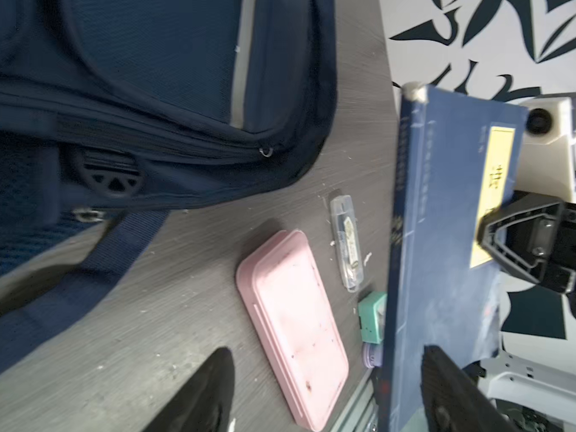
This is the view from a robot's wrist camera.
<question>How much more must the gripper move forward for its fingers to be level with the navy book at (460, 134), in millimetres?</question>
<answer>90</answer>
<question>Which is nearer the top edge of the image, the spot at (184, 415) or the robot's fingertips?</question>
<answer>The robot's fingertips.</answer>
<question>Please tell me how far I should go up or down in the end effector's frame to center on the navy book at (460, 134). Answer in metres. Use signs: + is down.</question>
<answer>-0.050</answer>
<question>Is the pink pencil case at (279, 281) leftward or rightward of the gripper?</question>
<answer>left</answer>
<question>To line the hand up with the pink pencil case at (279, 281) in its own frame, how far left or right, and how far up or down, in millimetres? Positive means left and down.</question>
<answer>(41, 100)</answer>
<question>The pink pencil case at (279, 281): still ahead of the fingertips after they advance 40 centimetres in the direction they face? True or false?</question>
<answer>False.</answer>
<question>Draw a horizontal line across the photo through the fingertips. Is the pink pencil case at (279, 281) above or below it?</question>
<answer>Above.</answer>
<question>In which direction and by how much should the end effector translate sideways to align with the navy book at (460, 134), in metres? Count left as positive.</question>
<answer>-0.075</answer>
